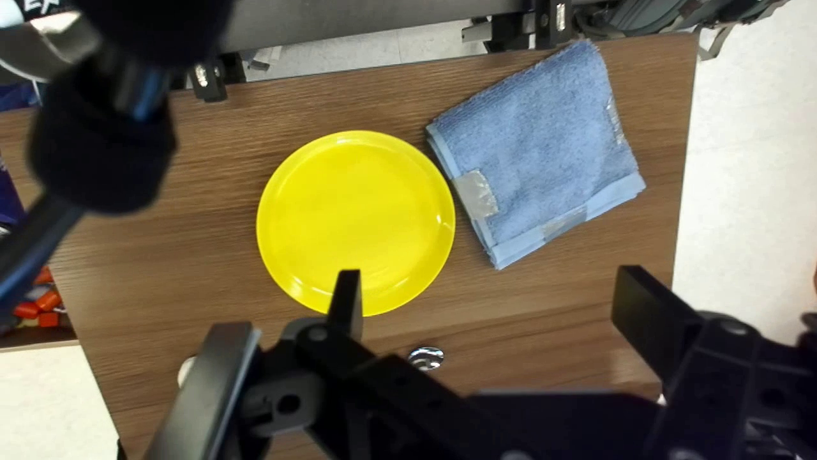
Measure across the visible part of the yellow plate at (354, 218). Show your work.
Real size ≈ 18.6 cm
Opposite edges: (257, 215), (455, 230)
Apparent size = √((455 − 257)² + (230 − 215)²) = 199 px
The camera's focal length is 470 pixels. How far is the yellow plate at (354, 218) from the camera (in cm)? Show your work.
Depth = focal length × real size ÷ apparent size = 470 × 18.6 ÷ 199 = 43.9 cm
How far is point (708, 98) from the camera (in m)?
1.260
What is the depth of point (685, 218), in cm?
137.8
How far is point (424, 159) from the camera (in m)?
0.424
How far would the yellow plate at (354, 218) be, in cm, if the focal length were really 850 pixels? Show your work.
Depth = focal length × real size ÷ apparent size = 850 × 18.6 ÷ 199 = 79.4 cm
